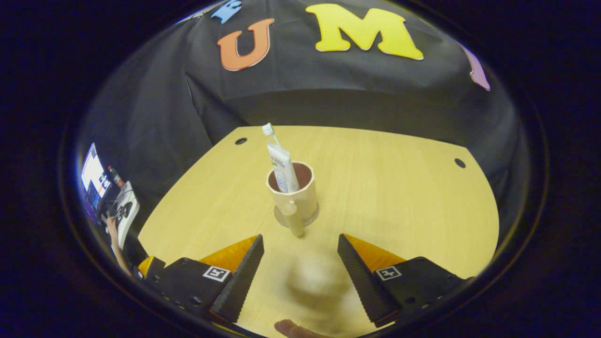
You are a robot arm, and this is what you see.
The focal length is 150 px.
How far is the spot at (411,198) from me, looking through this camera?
~272 mm
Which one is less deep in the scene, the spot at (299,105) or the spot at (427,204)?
the spot at (427,204)
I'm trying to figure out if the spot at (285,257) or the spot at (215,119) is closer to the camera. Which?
the spot at (285,257)
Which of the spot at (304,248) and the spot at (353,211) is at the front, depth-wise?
the spot at (304,248)
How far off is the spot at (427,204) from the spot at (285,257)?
~331 mm
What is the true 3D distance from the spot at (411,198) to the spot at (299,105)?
~493 mm
